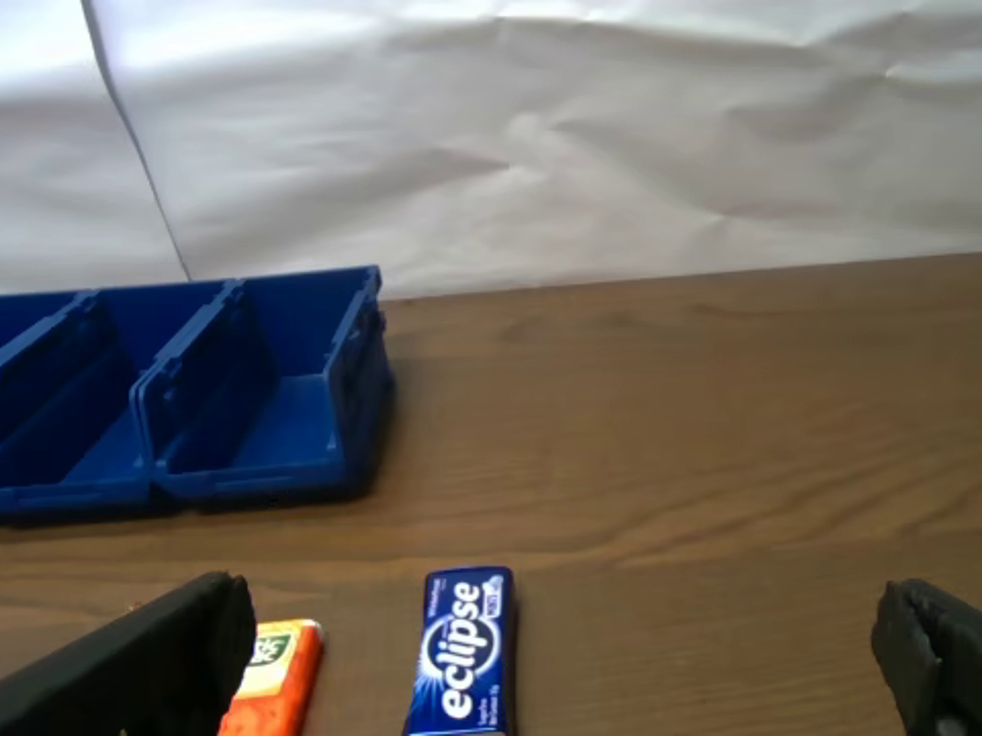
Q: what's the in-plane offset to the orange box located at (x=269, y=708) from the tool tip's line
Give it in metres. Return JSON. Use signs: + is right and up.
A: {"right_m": -0.115, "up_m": -0.154}
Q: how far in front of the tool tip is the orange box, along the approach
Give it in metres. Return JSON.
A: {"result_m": 0.085}
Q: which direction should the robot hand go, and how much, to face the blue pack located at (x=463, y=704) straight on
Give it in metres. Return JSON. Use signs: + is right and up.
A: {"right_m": -0.040, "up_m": -0.141}
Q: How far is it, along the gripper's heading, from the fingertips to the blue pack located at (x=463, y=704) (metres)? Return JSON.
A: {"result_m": 0.079}
